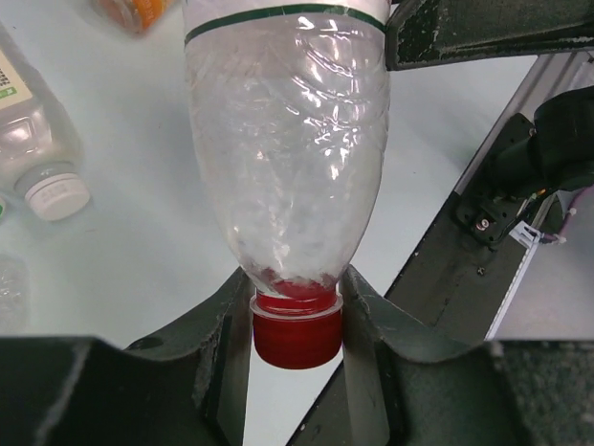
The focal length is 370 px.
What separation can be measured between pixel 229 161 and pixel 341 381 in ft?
0.27

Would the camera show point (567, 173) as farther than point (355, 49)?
Yes

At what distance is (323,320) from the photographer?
0.09 metres

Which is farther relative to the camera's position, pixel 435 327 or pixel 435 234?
pixel 435 234

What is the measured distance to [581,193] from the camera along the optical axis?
50.1 cm

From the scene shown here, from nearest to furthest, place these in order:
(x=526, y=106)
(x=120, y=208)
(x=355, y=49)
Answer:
(x=355, y=49) → (x=120, y=208) → (x=526, y=106)

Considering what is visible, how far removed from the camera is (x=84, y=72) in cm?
36.4

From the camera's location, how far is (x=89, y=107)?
0.36 meters

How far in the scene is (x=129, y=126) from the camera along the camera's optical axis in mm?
362

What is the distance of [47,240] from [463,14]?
0.34 m

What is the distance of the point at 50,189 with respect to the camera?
10.84 inches

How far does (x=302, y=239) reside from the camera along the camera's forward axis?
0.347 feet

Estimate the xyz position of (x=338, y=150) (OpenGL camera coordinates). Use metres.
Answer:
(0.011, 0.020, -0.103)

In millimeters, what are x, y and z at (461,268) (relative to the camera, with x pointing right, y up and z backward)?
(186, -52, -418)

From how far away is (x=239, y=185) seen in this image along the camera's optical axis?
0.10m

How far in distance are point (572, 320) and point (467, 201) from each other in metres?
0.20

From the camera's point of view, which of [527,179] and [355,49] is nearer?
[355,49]

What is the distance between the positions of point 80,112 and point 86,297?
173mm

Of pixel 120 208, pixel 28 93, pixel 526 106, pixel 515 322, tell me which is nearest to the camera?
pixel 28 93

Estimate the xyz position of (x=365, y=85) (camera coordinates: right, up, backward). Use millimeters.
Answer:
(19, 38, -104)

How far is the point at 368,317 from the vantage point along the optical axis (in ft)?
0.30

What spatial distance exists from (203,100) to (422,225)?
14.25 inches

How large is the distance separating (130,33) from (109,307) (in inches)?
10.90
